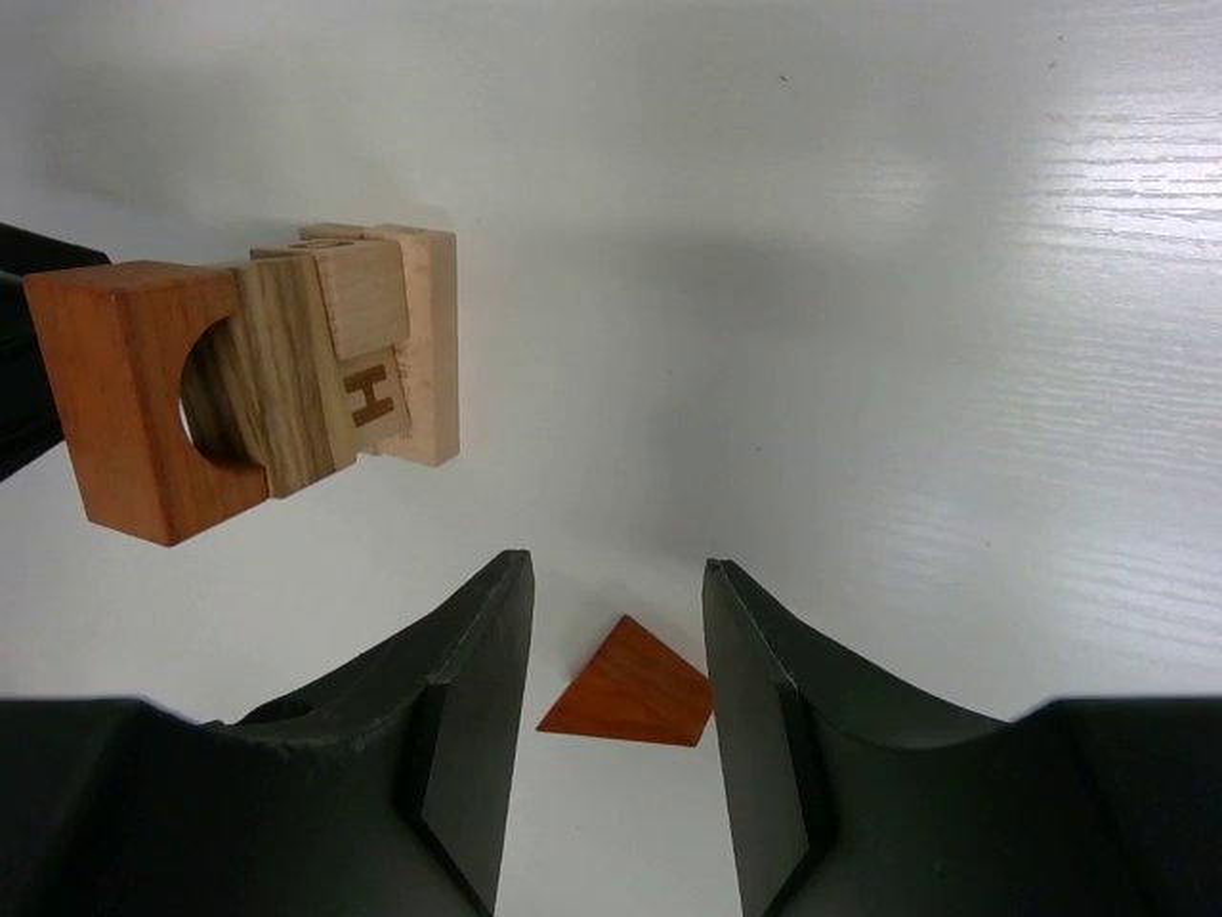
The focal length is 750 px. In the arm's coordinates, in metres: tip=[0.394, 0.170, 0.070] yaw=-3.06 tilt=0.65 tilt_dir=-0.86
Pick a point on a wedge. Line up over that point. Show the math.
Wedge: pixel (631, 690)
Going straight down, the gripper lands at: (729, 453)
Error right in the image ≈ -0.022 m
Error up in the image ≈ -0.073 m
Image right, in the arm's axes = (cos(yaw), sin(yaw)) = (cos(-3.06), sin(-3.06)) = (-0.997, -0.082)
Image up, in the arm's axes = (-sin(yaw), cos(yaw)) = (0.082, -0.997)
Move = error right × image right + error up × image up = -0.022 × (-0.997, -0.082) + (-0.073) × (0.082, -0.997) = (0.016, 0.075) m
Target = tip + move = (0.394, 0.170) + (0.016, 0.075) = (0.410, 0.245) m
Length of the move = √(0.016² + 0.075²) = 0.077 m
Lined up before moving (within 0.02 m)? 0.077 ≥ 0.02, so no
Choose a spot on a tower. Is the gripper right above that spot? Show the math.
Tower: pixel (289, 383)
Going straight down, the gripper lands at: (729, 453)
Error right in the image ≈ -0.101 m
Error up in the image ≈ 0.025 m
Image right, in the arm's axes = (cos(yaw), sin(yaw)) = (cos(-3.06), sin(-3.06)) = (-0.997, -0.082)
Image up, in the arm's axes = (-sin(yaw), cos(yaw)) = (0.082, -0.997)
Move = error right × image right + error up × image up = -0.101 × (-0.997, -0.082) + 0.025 × (0.082, -0.997) = (0.103, -0.017) m
Target = tip + move = (0.394, 0.170) + (0.103, -0.017) = (0.497, 0.153) m
Length of the move = √(0.103² + (-0.017)²) = 0.104 m
Lined up (within 0.02 m)? 0.104 ≥ 0.02, so no
